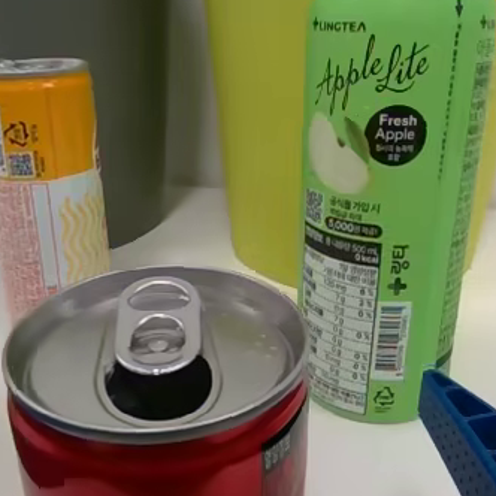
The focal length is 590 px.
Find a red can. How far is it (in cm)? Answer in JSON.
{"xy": [160, 478], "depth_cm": 8.1}
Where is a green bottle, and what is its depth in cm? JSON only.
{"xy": [393, 150], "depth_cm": 18.9}
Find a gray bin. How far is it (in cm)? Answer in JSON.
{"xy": [15, 30], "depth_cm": 32.2}
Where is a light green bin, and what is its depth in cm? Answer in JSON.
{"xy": [277, 30], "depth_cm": 28.4}
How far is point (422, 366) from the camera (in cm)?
22.0
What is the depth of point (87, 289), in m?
0.118
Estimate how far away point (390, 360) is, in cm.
21.8
